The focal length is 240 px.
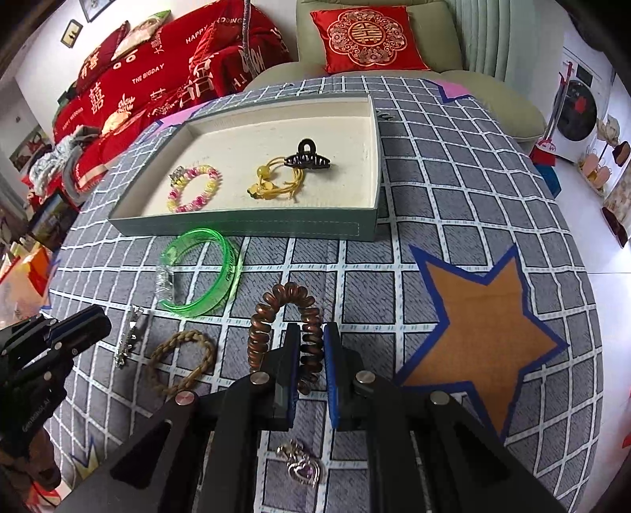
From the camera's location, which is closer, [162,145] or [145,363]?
[145,363]

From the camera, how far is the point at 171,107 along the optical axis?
2.594ft

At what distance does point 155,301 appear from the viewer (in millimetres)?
177

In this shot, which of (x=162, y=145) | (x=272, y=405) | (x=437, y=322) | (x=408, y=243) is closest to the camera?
(x=272, y=405)

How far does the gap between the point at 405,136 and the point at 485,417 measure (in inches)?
11.06

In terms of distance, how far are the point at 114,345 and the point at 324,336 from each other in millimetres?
205

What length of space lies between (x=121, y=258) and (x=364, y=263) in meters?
0.260

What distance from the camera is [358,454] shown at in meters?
0.103

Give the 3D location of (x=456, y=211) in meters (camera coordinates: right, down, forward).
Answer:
(0.122, -0.041, 0.183)

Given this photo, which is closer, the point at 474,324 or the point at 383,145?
the point at 474,324

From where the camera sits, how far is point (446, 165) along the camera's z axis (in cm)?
21.6

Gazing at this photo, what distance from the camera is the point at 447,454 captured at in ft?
0.124

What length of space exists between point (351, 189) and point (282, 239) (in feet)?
0.246

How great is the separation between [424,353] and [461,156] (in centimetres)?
22.1

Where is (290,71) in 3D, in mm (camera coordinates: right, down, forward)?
(-79, -620, 640)

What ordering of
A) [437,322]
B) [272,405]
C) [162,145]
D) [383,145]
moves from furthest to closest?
[162,145], [383,145], [437,322], [272,405]

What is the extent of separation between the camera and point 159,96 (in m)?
1.095

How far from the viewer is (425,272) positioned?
0.158 m

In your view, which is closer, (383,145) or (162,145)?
(383,145)

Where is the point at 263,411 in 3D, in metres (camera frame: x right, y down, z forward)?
(-0.015, 0.046, 0.062)

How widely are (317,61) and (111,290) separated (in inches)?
41.89

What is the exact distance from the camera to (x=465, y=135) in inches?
9.82

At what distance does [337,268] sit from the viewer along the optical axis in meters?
0.169
